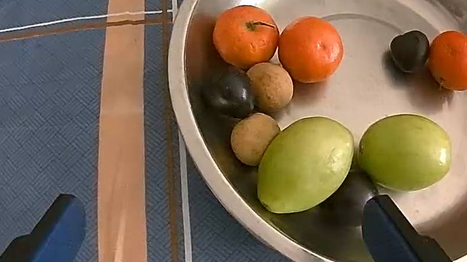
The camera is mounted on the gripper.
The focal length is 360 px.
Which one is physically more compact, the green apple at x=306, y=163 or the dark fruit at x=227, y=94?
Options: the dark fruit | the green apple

the dark fruit

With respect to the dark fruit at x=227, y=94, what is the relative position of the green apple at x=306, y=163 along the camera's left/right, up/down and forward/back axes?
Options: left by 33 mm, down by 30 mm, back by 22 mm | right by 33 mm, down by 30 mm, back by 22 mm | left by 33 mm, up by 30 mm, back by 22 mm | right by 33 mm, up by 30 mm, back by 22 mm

right by 33 mm, down by 30 mm, back by 22 mm

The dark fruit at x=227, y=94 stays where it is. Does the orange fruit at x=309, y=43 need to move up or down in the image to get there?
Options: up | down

down

